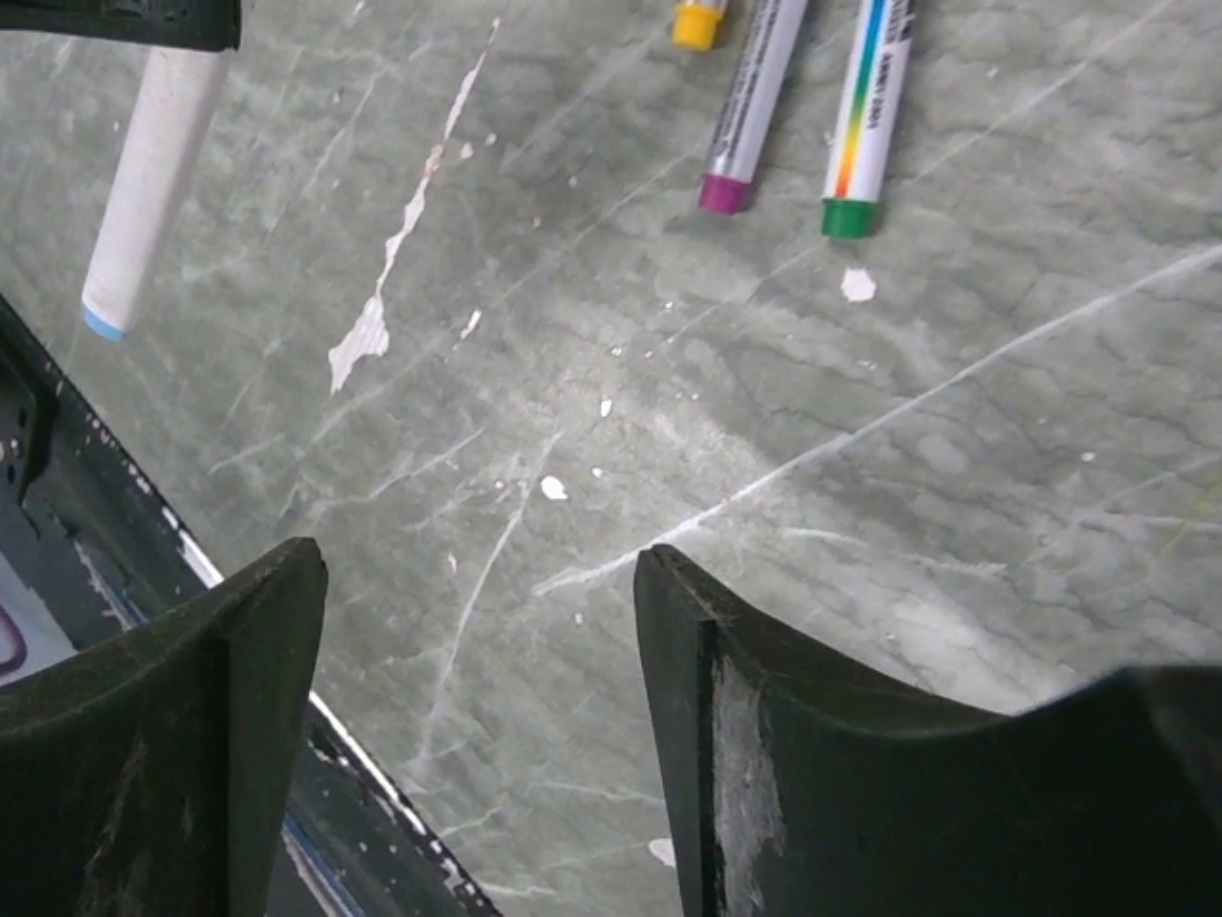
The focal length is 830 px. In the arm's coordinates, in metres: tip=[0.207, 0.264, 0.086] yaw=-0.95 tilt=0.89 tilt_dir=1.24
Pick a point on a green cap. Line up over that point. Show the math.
Green cap: at (848, 214)
Spot straight below the gripper: (668, 482)
Error right in the picture: about 0.042 m
Error up in the picture: about 0.062 m
Picture right, in the arm's axes = (cos(yaw), sin(yaw)) = (cos(-0.95), sin(-0.95)) = (0.582, -0.813)
Picture up, in the arm's axes = (-sin(yaw), cos(yaw)) = (0.813, 0.582)
Move = error right * picture right + error up * picture up = 0.042 * (0.582, -0.813) + 0.062 * (0.813, 0.582) = (0.075, 0.002) m
Target = tip + move = (0.207, 0.264) + (0.075, 0.002) = (0.282, 0.266) m
Length of the move = sqrt(0.075^2 + 0.002^2) = 0.075 m
Lined up already (within 0.02 m)? 0.075 >= 0.02, so no
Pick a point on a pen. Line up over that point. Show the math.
Pen: at (730, 176)
Spot straight below the gripper: (668, 482)
Error right in the picture: about 0.017 m
Error up in the picture: about 0.072 m
Picture right, in the arm's axes = (cos(yaw), sin(yaw)) = (cos(-0.95), sin(-0.95)) = (0.582, -0.813)
Picture up, in the arm's axes = (-sin(yaw), cos(yaw)) = (0.813, 0.582)
Move = error right * picture right + error up * picture up = 0.017 * (0.582, -0.813) + 0.072 * (0.813, 0.582) = (0.068, 0.028) m
Target = tip + move = (0.207, 0.264) + (0.068, 0.028) = (0.275, 0.292) m
Length of the move = sqrt(0.068^2 + 0.028^2) = 0.074 m
Lined up already (within 0.02 m)? 0.074 >= 0.02, so no
